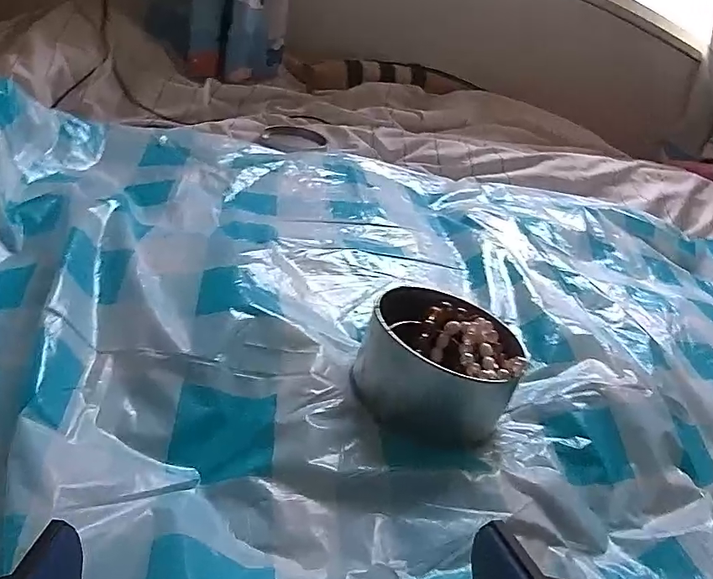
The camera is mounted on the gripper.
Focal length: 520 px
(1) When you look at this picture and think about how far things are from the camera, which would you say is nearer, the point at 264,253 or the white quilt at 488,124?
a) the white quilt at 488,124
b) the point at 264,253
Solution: b)
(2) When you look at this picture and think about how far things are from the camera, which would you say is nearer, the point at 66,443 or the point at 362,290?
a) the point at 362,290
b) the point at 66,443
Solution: b)
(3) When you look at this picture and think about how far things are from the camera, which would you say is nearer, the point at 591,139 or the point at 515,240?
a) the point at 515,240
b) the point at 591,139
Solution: a)
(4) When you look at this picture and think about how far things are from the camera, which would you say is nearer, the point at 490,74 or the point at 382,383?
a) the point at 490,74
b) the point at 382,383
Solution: b)
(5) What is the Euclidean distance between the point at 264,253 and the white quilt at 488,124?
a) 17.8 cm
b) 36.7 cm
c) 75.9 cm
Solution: c)
